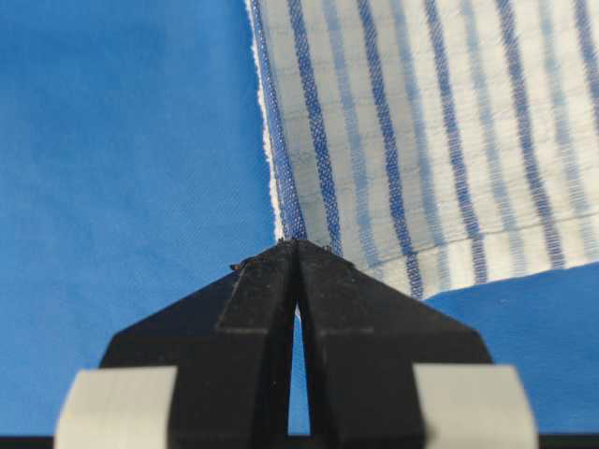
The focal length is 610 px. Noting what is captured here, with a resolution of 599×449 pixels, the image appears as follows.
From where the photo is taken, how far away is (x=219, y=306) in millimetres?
101

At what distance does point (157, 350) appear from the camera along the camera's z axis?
0.083 m

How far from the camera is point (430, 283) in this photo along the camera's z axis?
8.91 inches

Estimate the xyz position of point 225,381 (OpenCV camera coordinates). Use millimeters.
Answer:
(-9, 19, 78)

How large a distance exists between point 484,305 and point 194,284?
0.114 metres

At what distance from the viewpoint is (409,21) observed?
220mm

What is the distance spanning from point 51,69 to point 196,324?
20.0 cm

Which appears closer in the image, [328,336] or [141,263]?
[328,336]

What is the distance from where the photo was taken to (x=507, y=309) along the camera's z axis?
226 millimetres

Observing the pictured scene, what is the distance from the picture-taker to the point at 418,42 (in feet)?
0.723

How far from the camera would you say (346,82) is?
222 millimetres

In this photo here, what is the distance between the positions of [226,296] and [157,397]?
0.031 meters

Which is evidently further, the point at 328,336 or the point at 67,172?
the point at 67,172

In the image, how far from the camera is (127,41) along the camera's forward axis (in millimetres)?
246

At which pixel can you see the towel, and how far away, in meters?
[421,122], 0.221 meters

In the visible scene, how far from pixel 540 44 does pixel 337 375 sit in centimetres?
18.2

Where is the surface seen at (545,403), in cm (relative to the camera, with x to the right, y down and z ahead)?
(9.3, 6.3, 22.6)
